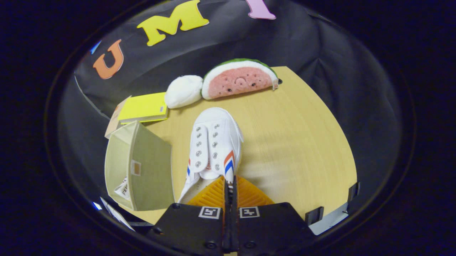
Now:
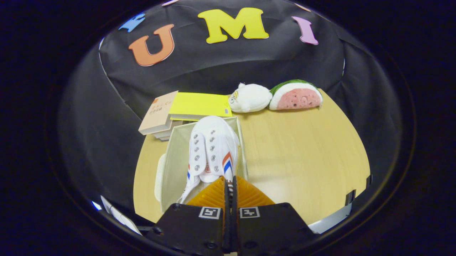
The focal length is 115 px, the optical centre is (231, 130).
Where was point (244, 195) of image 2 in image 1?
on the gripper
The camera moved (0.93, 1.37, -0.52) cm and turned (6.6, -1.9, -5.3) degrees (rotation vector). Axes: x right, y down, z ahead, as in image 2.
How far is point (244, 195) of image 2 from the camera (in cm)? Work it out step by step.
Same point in image 1: it moves with the camera, so can't triangulate
Depth: about 9.2 cm
